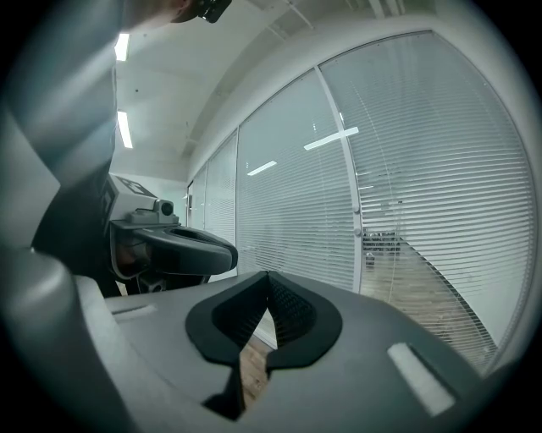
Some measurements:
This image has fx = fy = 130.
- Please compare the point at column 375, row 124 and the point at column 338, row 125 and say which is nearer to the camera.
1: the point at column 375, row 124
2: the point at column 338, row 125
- 1
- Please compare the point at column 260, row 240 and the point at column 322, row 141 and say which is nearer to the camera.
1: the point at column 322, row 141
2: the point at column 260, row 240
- 1
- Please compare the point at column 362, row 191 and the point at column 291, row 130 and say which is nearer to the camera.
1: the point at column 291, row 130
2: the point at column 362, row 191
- 2
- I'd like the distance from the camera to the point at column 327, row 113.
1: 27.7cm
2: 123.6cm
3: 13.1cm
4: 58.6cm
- 4
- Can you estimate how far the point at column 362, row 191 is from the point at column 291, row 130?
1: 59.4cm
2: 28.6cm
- 1
